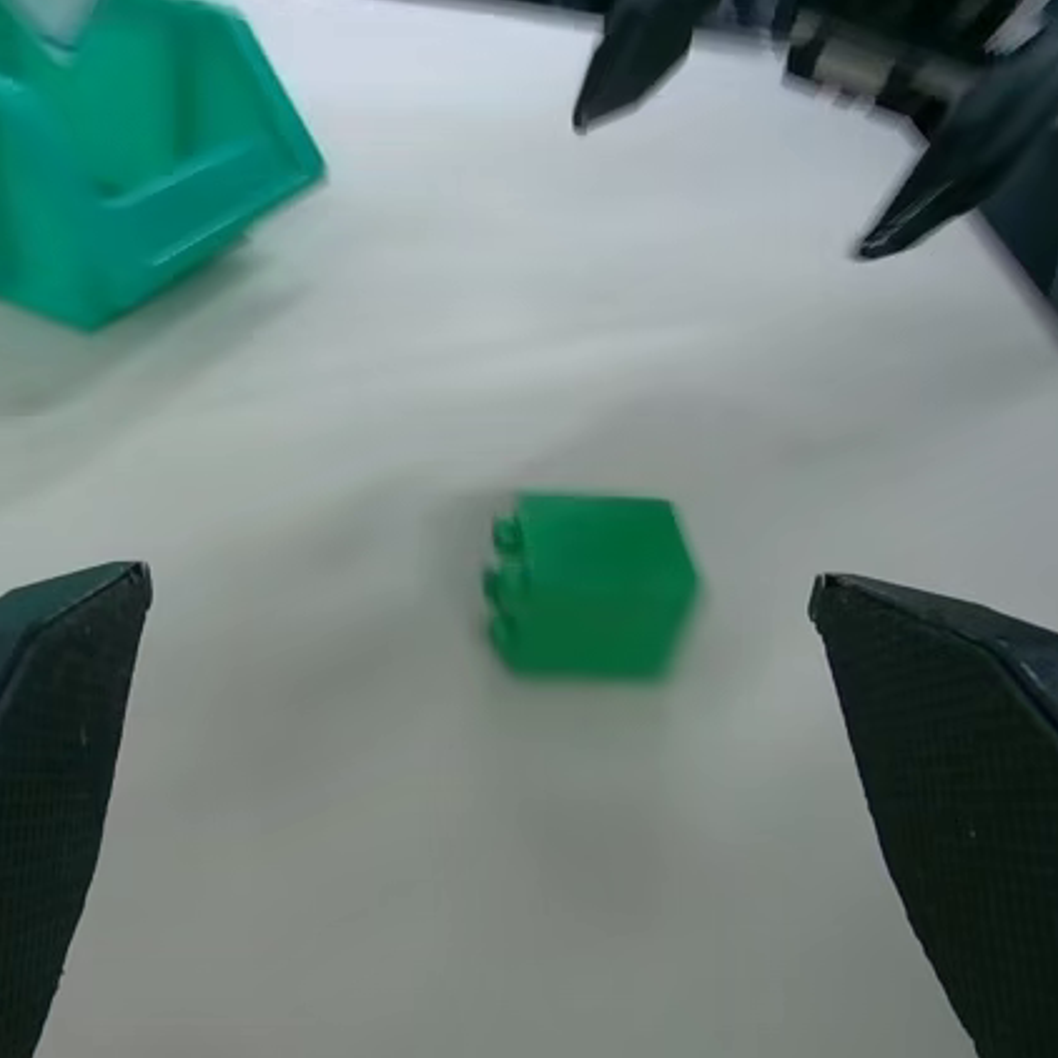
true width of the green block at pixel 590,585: 4.7 centimeters
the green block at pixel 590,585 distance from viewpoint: 20.5 centimeters
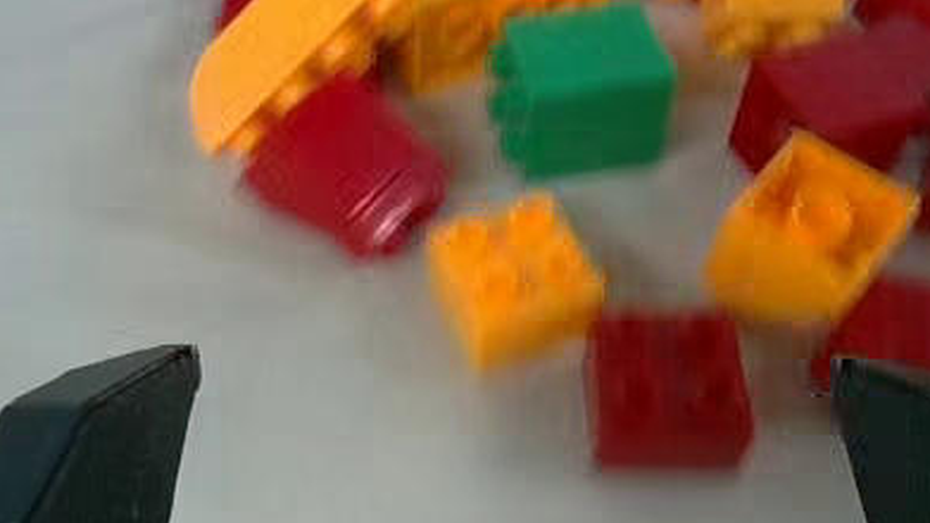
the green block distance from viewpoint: 23.3 centimeters
